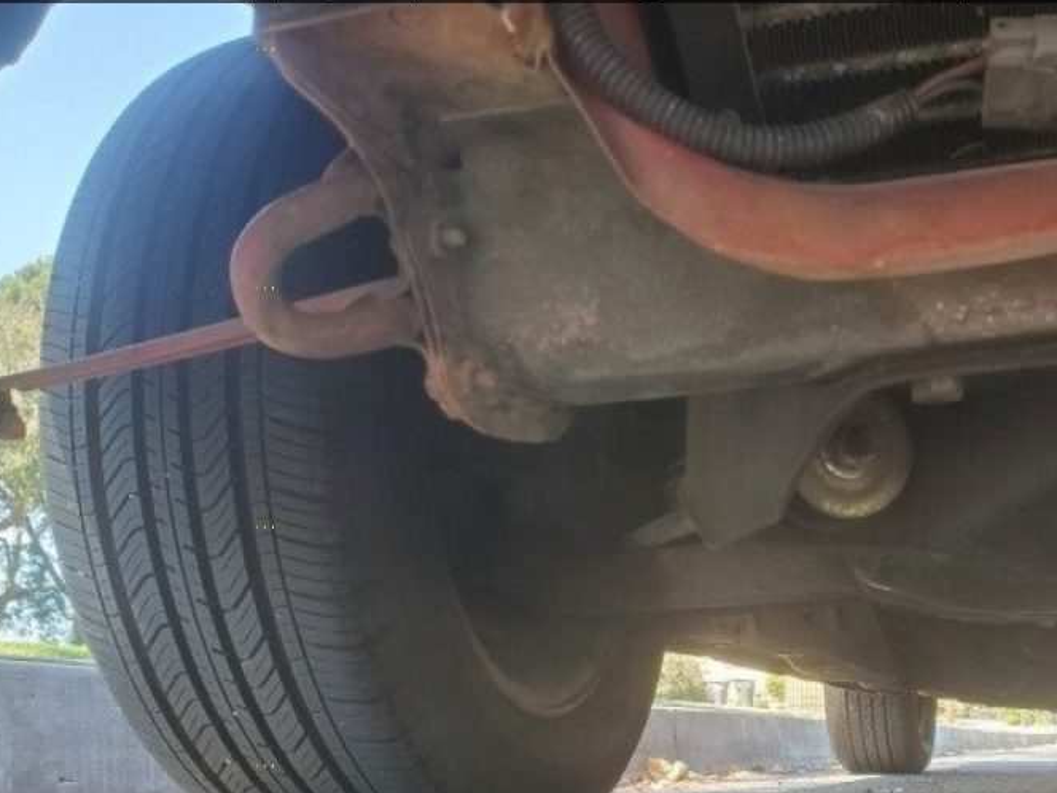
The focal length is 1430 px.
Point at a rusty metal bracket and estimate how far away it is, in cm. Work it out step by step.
Location: (287, 239)
Edges: (293, 191), (339, 357)
Apparent span = √((339 - 293)² + (357 - 191)²) = 172 px
Real span ≈ 9.8 cm
Distance from the camera = focal length × real span / apparent span = 1430 × 9.8 / 172 = 81.5 cm
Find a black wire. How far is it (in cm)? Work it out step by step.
Location: (721, 125)
Edges: (559, 45), (897, 134)
Apparent span = √((897 - 559)² + (134 - 45)²) = 350 px
Real span ≈ 17.6 cm
Distance from the camera = focal length × real span / apparent span = 1430 × 17.6 / 350 = 71.9 cm
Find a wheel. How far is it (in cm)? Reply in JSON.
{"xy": [300, 521], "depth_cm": 102.5}
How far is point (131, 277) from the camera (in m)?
1.03
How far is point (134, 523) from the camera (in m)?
1.05
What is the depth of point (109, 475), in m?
1.05
